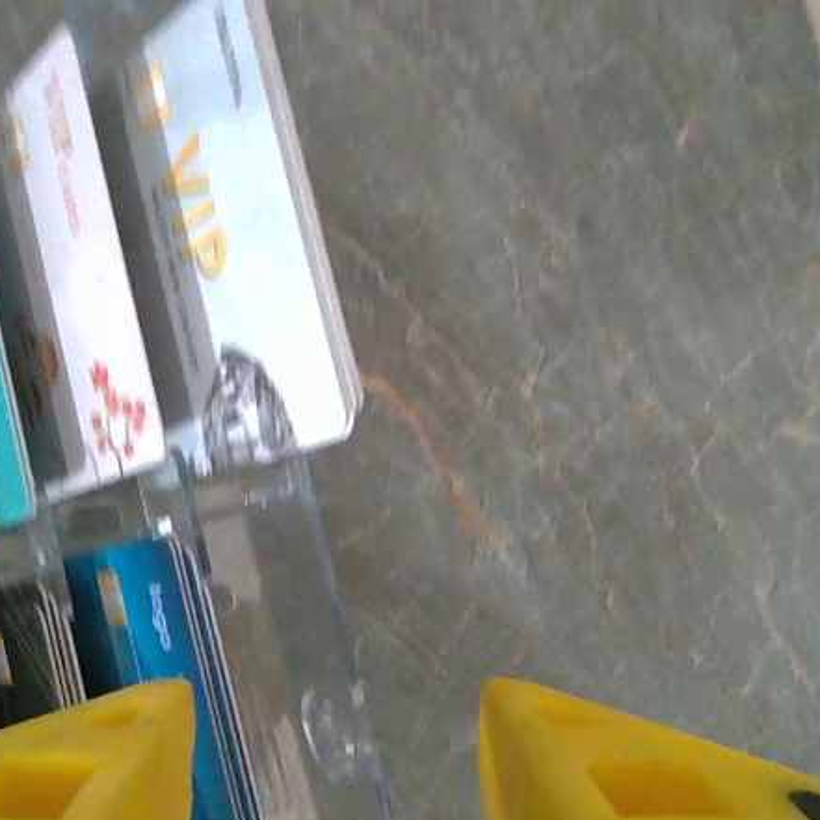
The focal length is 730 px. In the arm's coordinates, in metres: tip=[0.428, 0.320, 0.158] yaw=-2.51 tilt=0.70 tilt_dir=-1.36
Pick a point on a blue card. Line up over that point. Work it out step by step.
Blue card: pixel (160, 629)
Spot straight below the gripper: (194, 633)
Error right in the image ≈ -0.018 m
Error up in the image ≈ 0.007 m
Image right, in the arm's axes = (cos(yaw), sin(yaw)) = (cos(-2.51), sin(-2.51)) = (-0.807, -0.590)
Image up, in the arm's axes = (-sin(yaw), cos(yaw)) = (0.590, -0.807)
Move = error right × image right + error up × image up = -0.018 × (-0.807, -0.590) + 0.007 × (0.590, -0.807) = (0.019, 0.005) m
Goal = tip + move = (0.428, 0.320) + (0.019, 0.005) = (0.447, 0.325) m
Length of the move = √(0.019² + 0.005²) = 0.01965 m
Already lined up (within 0.02 m)? 0.01965 < 0.02, so yes
